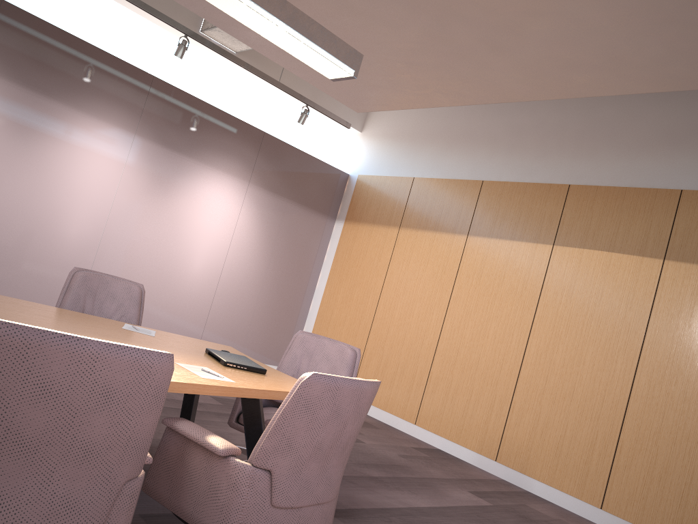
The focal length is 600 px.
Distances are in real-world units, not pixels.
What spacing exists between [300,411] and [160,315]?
5.54 m

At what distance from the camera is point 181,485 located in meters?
2.11

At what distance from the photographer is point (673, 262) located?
5.32 m

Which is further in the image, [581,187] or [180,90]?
[180,90]

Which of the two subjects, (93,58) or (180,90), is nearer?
(93,58)

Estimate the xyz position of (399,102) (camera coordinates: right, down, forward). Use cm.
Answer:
(45, -145, 548)

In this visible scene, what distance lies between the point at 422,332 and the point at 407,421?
3.39 ft

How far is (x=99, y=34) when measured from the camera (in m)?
6.58

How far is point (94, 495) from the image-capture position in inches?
58.4

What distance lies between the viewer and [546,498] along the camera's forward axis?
5.58 meters

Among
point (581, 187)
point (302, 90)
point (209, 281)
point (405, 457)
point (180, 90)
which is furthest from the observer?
point (302, 90)

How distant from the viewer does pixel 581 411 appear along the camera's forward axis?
18.2 feet

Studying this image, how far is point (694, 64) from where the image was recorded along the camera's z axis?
350cm

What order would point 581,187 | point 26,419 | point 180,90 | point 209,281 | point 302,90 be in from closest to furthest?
point 26,419, point 581,187, point 180,90, point 209,281, point 302,90

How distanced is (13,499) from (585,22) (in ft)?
11.4

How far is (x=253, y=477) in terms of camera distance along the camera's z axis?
6.52ft

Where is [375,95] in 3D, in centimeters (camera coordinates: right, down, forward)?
(24, -151, 549)

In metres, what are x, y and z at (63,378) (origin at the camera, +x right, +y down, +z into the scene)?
(-0.64, 0.26, 1.36)

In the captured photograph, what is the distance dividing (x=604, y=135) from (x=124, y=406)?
5.83 m

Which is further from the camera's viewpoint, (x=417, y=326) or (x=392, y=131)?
(x=392, y=131)

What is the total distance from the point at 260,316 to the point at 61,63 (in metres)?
3.80

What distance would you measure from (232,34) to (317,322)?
4.40 metres

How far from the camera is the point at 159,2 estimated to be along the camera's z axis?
261 inches
